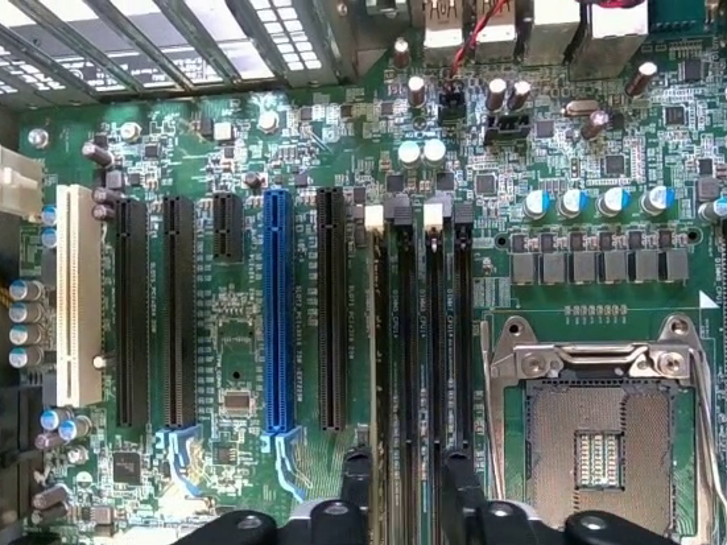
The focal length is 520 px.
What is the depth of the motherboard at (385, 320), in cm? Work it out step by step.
Actual size ≈ 26.6 cm
Edges: (33, 322), (726, 320)
Size in the image = √((726 − 33)² + (322 − 320)²) = 693 px
Distance from the camera = focal length × actual size ÷ size in the image = 520 × 26.6 ÷ 693 = 20.0 cm
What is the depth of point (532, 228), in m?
0.19
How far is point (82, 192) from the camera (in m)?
0.20
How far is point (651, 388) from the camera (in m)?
0.18
